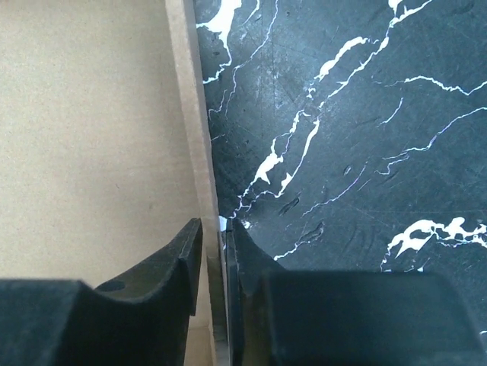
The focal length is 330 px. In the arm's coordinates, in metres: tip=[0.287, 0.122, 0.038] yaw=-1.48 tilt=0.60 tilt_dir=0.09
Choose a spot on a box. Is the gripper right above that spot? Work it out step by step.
Box: pixel (62, 177)
Going straight down, the gripper lands at: (212, 225)
Error right in the picture ≈ -0.075 m
Error up in the picture ≈ 0.017 m
Picture right, in the arm's axes = (cos(yaw), sin(yaw)) = (cos(-1.48), sin(-1.48)) = (0.091, -0.996)
Picture up, in the arm's axes = (-sin(yaw), cos(yaw)) = (0.996, 0.091)
Move = error right × picture right + error up × picture up = -0.075 × (0.091, -0.996) + 0.017 × (0.996, 0.091) = (0.010, 0.076) m
Goal = tip + move = (0.287, 0.122) + (0.010, 0.076) = (0.297, 0.198) m
Length of the move = √(0.010² + 0.076²) = 0.077 m
Lined up (within 0.02 m)? 0.077 ≥ 0.02, so no
